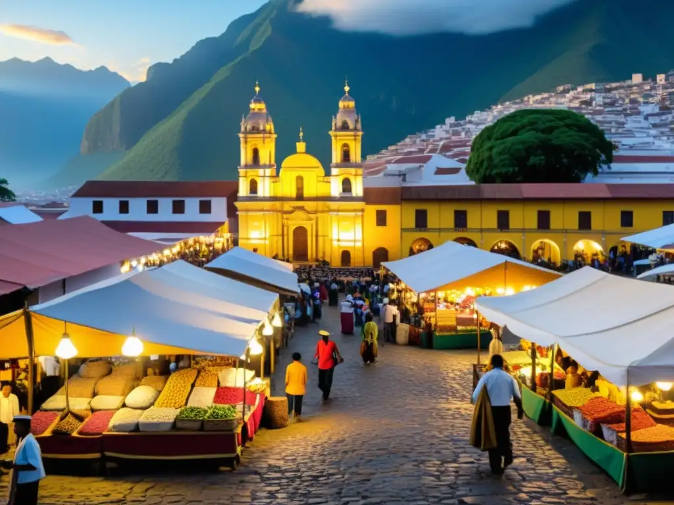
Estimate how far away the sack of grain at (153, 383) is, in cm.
1049.2
